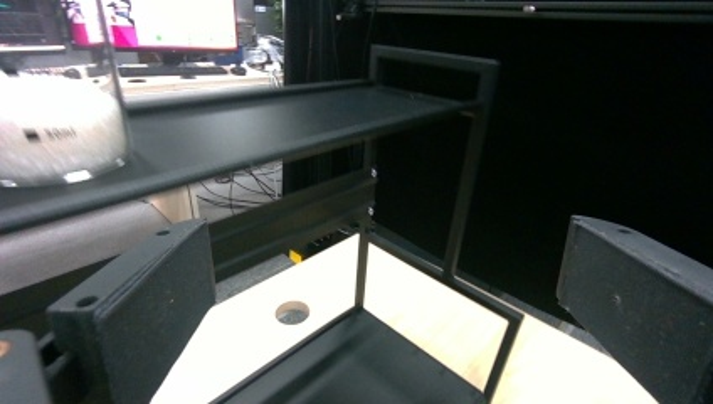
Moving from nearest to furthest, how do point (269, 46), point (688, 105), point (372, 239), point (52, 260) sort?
point (372, 239) < point (688, 105) < point (52, 260) < point (269, 46)

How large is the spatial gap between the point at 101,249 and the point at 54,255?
182mm

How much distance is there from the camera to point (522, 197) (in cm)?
89.9

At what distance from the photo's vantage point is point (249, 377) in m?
0.401

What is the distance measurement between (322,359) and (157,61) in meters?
1.889

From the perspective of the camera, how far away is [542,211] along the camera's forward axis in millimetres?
863

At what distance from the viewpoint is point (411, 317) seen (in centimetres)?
50.8

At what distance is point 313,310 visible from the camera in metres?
0.517

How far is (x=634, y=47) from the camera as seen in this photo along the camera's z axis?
2.269ft

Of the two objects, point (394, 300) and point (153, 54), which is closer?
point (394, 300)

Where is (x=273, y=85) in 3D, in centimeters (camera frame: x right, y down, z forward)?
(-40.2, -56.7, 175.9)

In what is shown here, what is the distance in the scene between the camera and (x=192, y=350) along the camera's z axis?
0.450 metres

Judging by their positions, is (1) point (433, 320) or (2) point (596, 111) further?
(2) point (596, 111)

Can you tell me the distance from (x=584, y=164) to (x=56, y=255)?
202.4 centimetres

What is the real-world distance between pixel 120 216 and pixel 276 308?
1.823m

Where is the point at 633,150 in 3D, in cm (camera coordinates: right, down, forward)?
(53.9, -10.1, 70.6)

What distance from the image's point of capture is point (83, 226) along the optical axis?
182.7cm

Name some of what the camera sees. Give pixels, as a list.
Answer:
- top shelf [278, 122]
